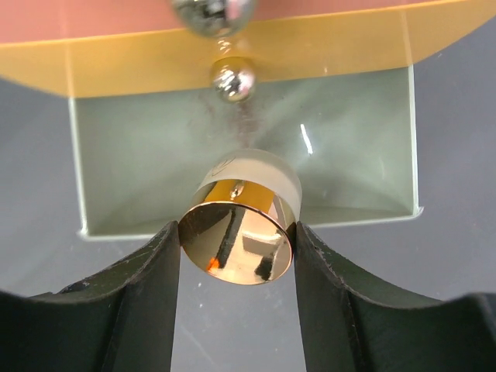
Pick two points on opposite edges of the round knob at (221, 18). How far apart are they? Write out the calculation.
Real size ≈ 1.8 cm
Edge pixels: (180, 18), (250, 18)
Apparent size = 250 - 180 = 70 px
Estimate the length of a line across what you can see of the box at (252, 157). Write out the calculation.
Real size ≈ 21.5 cm
Edge pixels: (76, 174), (414, 142)
Apparent size = √((414 - 76)² + (174 - 142)²) = 340 px
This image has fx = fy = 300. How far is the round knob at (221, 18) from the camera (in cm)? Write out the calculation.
Depth = focal length · real size / apparent size = 300 · 1.8 / 70 = 7.7 cm
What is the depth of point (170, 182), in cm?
28.5
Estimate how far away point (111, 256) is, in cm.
29.2
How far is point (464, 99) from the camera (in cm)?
27.2
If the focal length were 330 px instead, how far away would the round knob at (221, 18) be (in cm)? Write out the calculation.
Depth = focal length · real size / apparent size = 330 · 1.8 / 70 = 8.5 cm
